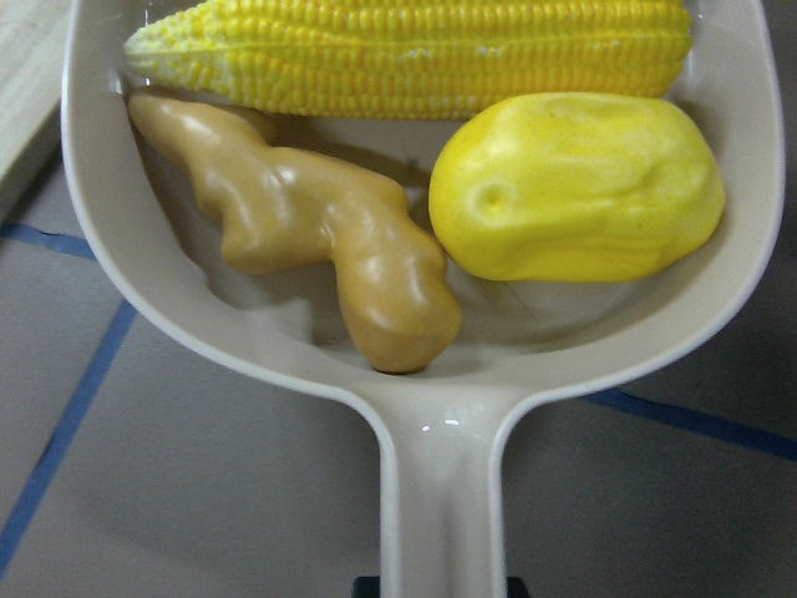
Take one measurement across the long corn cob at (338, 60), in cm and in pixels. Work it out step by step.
Real size ≈ 18.0 cm
Edge pixels: (127, 60), (683, 60)
Size in pixels = 683 − 127 = 556 px
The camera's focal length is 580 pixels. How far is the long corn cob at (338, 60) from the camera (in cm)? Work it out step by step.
Distance = focal length × real size / size in pixels = 580 × 18.0 / 556 = 18.8 cm
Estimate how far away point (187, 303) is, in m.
0.176
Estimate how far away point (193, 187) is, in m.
0.186
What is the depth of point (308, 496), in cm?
24.4
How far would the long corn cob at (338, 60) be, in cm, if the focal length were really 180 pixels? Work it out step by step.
Distance = focal length × real size / size in pixels = 180 × 18.0 / 556 = 5.8 cm
